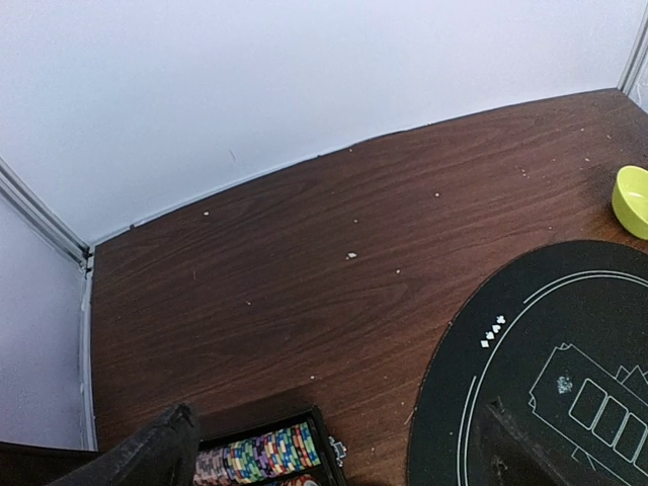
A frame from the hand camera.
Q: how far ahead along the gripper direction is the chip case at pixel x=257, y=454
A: Approx. 8.6cm.
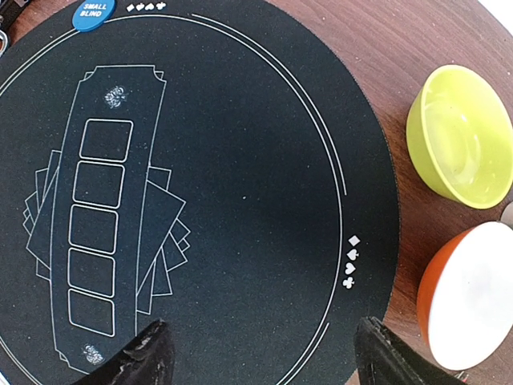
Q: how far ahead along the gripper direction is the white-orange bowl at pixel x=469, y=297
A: Approx. 5.2cm.
